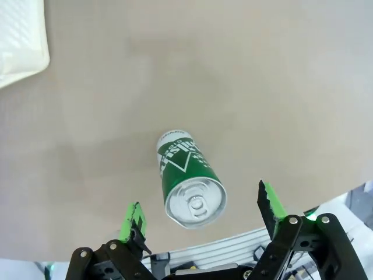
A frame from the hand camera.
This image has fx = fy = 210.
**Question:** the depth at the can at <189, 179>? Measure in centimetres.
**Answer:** 15.8 centimeters

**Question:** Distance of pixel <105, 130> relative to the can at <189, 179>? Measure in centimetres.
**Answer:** 15.9 centimeters

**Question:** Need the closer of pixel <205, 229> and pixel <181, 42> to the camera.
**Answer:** pixel <181, 42>

